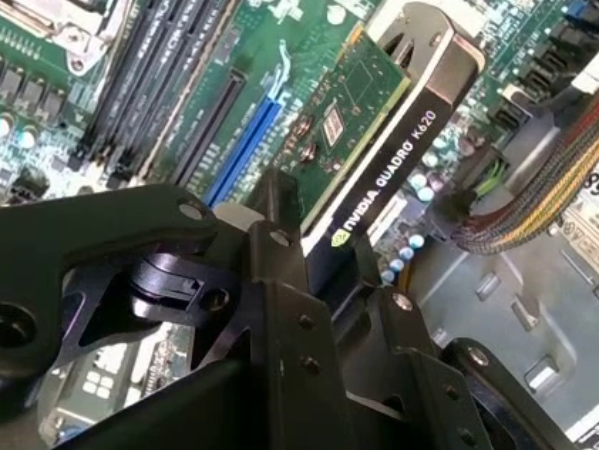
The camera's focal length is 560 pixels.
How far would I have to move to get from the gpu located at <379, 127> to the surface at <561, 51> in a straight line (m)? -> It comes to 0.195 m.
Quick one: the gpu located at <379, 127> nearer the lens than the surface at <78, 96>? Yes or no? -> yes
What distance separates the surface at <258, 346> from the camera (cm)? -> 8.5 cm or so.
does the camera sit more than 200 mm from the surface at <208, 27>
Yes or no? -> yes
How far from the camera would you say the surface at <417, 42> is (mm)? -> 130 mm from the camera.
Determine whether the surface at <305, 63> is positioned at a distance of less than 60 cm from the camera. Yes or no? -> yes
